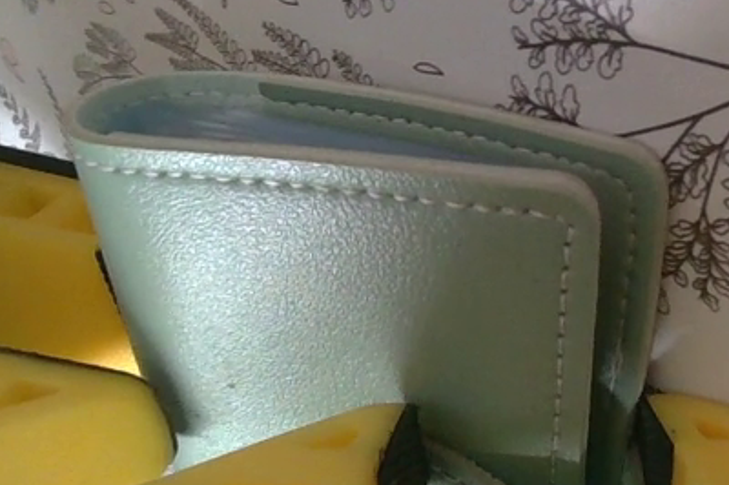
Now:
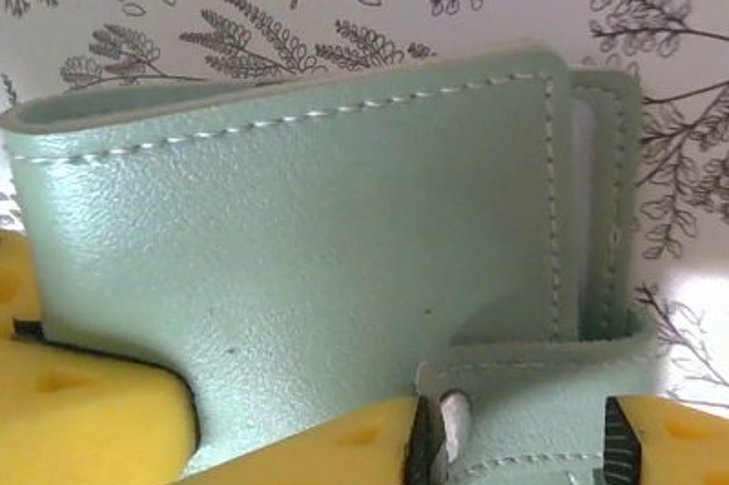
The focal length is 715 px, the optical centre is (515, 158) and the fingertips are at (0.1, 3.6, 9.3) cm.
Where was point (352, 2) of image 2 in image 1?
[273, 1]
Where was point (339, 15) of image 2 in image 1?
[265, 16]
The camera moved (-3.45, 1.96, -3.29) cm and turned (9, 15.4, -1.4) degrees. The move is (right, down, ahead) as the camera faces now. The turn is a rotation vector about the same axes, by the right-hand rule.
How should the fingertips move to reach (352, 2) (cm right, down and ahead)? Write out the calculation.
In image 1: (273, 1)
Lens distortion: small
Corrected for the turn = (273, 1) rotated by (-9, -15.4, 1.4) degrees = (44, 94)
Disparity in x = 44 - 352 = -308 px
Pixels from centre = 44 - 515 = -471 px
Depth = (focal length * move right - pixels from centre * move ahead) / disparity = (715 * (-3.45) - (-471) * (-3.29)) / (-308) = (-2466.75 - 1549.59) / (-308) = -4016.34 / (-308) = 13.0 cm
Right of the camera = (x - centre x) * depth / focal length = (352 - 515) * 13.0 / 715 = -3.0 cm
Down from the camera = (y - centre y) * depth / focal length = (2 - 158) * 13.0 / 715 = -2.8 cm
Offset = (right, down, depth) - fingertips = (-3.0, -2.8, 13.0) - (0.1, 3.6, 9.3) = (-3.1, -6.4, 3.7) cm
Between the fingers? no
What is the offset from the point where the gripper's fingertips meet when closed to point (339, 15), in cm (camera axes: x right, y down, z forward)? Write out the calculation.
In image 1: (265, 16)
Lens distortion: small
Corrected for the turn = (265, 16) rotated by (-9, -15.4, 1.4) degrees = (32, 109)
Disparity in x = 32 - 339 = -307 px
Pixels from centre = 32 - 515 = -483 px
Depth = (focal length * move right - pixels from centre * move ahead) / disparity = (715 * (-3.45) - (-483) * (-3.29)) / (-307) = (-2466.75 - 1589.07) / (-307) = -4055.82 / (-307) = 13.2 cm
Right of the camera = (x - centre x) * depth / focal length = (339 - 515) * 13.2 / 715 = -3.2 cm
Down from the camera = (y - centre y) * depth / focal length = (15 - 158) * 13.2 / 715 = -2.6 cm
Offset = (right, down, depth) - fingertips = (-3.2, -2.6, 13.2) - (0.1, 3.6, 9.3) = (-3.3, -6.2, 3.9) cm
Between the fingers? no
